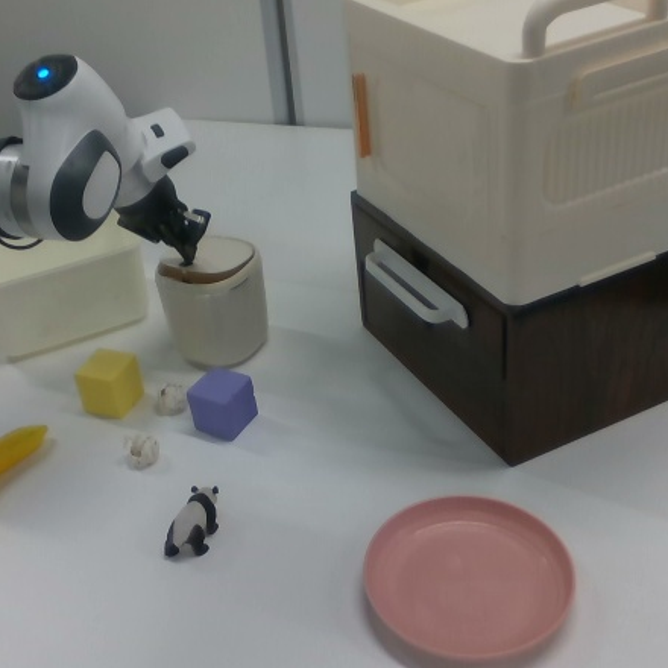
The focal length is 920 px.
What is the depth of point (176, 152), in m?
1.018
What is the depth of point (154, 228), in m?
1.131
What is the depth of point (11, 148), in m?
0.930
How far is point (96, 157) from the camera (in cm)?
90.8
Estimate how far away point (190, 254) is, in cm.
119.4
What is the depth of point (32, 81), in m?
0.903
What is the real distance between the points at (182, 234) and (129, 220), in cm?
10.1
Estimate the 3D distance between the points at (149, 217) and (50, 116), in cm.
20.7
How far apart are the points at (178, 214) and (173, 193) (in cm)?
2.6
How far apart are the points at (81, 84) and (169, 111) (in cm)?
15.7
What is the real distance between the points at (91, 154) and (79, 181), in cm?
3.3
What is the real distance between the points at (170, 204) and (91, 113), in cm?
18.6
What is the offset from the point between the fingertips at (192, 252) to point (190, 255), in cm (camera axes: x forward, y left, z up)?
-1.4, 0.1, -0.5
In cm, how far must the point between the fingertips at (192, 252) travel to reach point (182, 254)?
2.1
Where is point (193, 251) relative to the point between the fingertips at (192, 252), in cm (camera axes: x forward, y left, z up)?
-2.2, -0.4, 0.0
